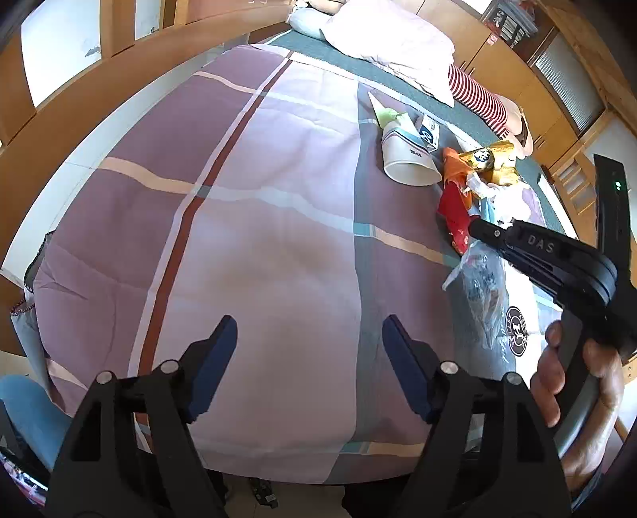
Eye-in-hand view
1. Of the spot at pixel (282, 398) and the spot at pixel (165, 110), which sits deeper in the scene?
The spot at pixel (165, 110).
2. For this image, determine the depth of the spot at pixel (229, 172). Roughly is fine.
21 centimeters.
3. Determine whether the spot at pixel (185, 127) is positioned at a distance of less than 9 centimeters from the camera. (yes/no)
No.
